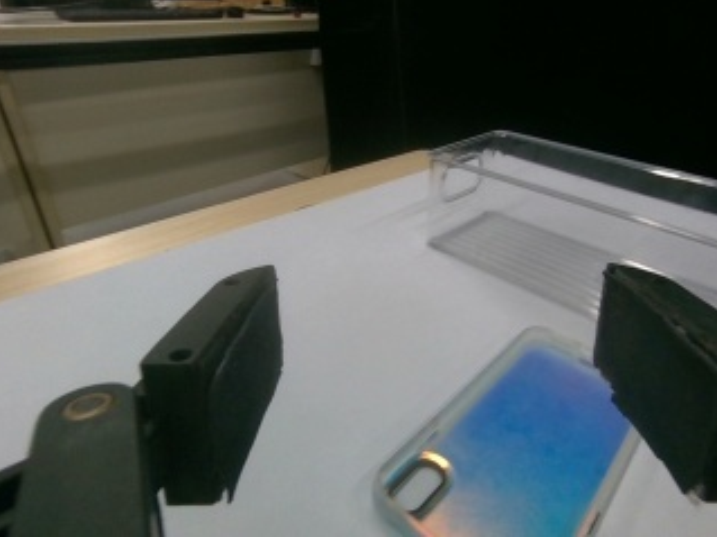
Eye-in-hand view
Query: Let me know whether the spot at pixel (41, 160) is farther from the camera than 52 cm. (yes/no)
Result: yes
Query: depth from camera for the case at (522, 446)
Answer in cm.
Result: I'd estimate 21.4 cm.
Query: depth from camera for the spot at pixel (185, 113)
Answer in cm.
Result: Maybe 148.7 cm.
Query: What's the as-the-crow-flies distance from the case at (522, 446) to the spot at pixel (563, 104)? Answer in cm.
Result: About 96.6 cm.
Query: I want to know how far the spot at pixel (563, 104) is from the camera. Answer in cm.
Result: Estimated at 100.2 cm.
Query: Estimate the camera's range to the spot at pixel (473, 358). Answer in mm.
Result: 266 mm, roughly.
